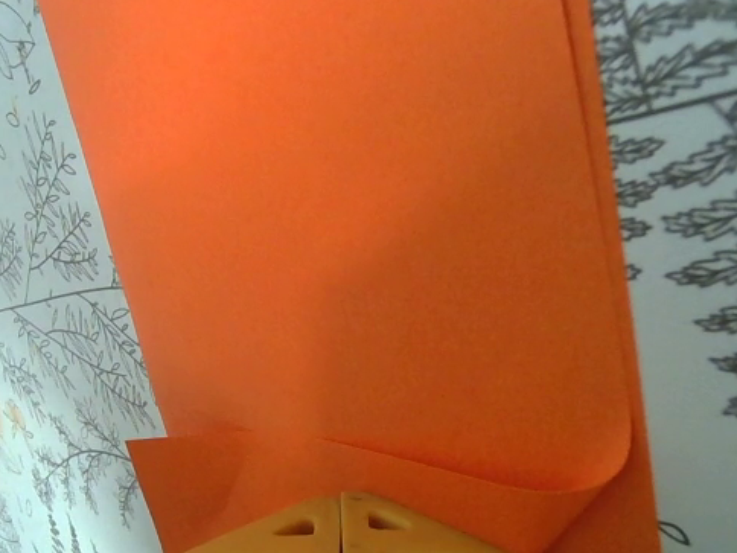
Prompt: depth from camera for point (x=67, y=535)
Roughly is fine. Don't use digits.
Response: two hundred two millimetres

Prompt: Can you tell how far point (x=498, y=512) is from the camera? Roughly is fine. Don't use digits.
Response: seventy-two millimetres

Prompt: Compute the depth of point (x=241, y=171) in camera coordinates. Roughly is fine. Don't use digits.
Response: ninety-one millimetres

